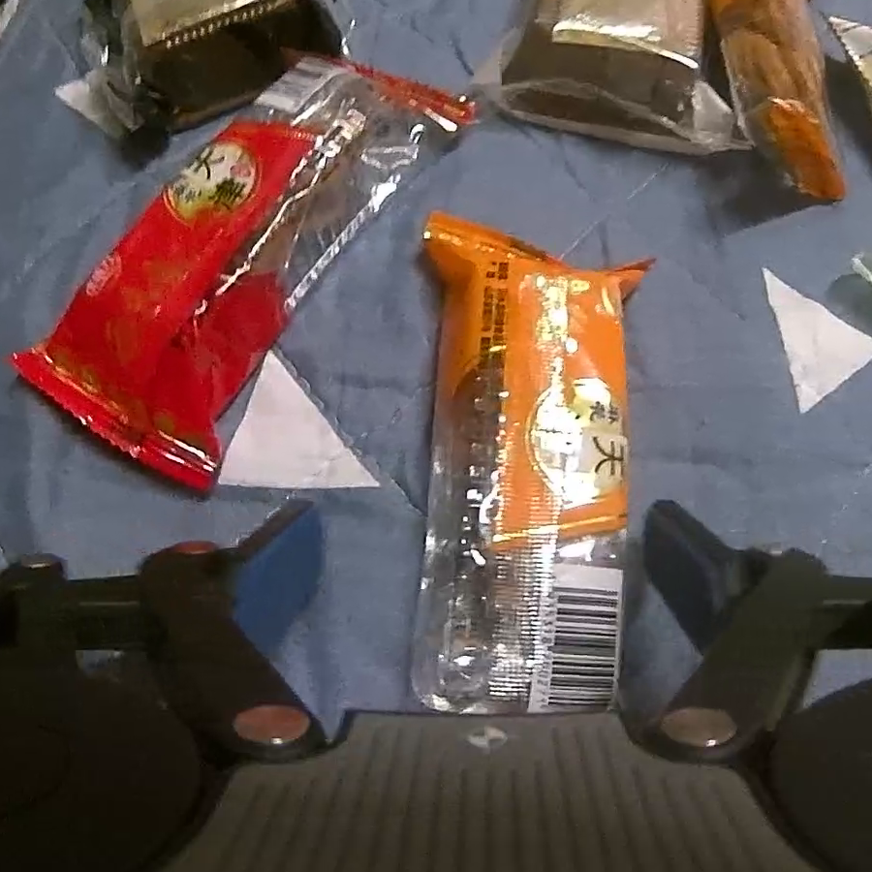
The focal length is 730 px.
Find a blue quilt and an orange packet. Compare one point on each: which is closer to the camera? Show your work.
Blue quilt: at (679, 337), depth ≈ 19.1 cm
Orange packet: at (529, 463), depth ≈ 15.1 cm
Depths: 15.1 < 19.1
Closer: orange packet
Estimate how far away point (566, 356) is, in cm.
15.9
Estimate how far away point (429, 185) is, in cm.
20.6
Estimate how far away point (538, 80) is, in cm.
20.7
